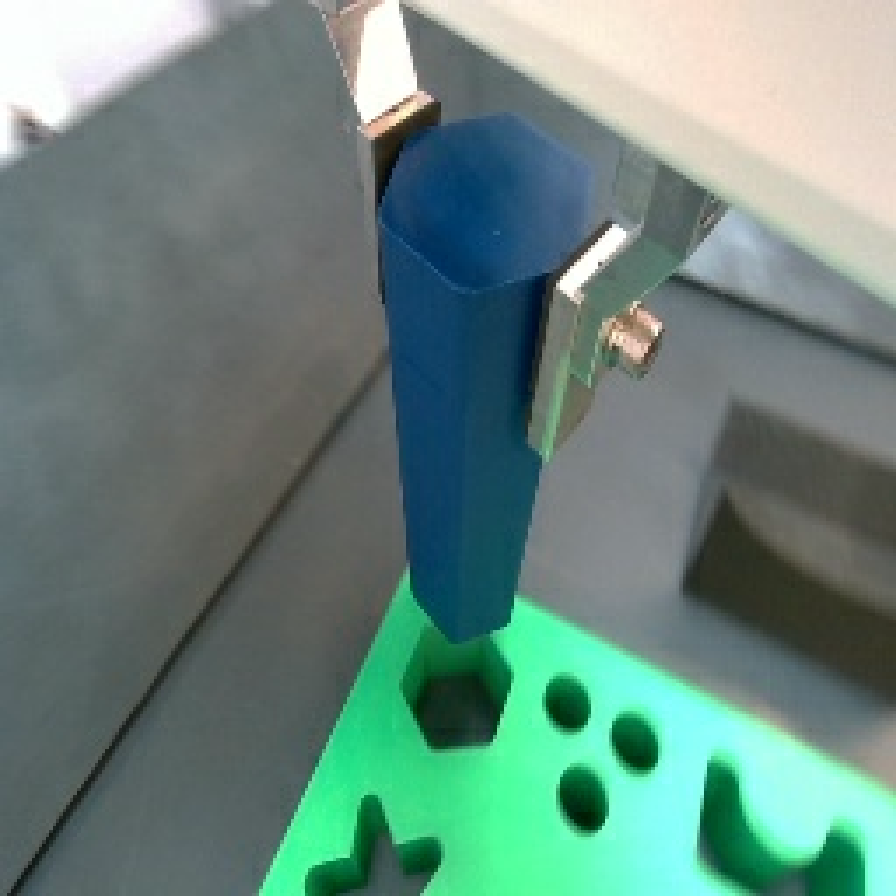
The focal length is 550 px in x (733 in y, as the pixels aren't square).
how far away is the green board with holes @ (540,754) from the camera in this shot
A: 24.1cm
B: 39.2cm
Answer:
A: 24.1cm
